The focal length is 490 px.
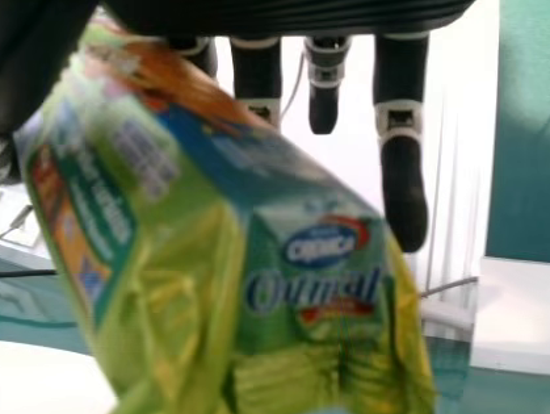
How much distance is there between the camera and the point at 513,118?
1.727ft

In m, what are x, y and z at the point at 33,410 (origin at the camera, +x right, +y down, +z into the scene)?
(-0.145, 0.125, 0.269)

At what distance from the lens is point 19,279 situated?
0.589 m

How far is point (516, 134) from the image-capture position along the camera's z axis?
0.525m

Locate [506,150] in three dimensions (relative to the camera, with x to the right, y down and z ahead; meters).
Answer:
(0.265, -0.062, 0.530)

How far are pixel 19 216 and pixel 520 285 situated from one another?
2.314 ft

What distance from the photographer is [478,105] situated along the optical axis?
1.778ft

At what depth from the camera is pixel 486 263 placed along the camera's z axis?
0.517 meters

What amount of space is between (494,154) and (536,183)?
0.059 m

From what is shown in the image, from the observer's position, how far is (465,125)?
0.548 m

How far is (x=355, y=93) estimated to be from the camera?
60.3 cm

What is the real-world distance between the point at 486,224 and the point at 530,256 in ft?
0.208

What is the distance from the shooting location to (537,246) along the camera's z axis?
51.2cm

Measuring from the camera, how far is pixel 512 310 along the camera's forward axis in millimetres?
463

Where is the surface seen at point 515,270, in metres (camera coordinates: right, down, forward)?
(0.259, 0.071, 0.498)
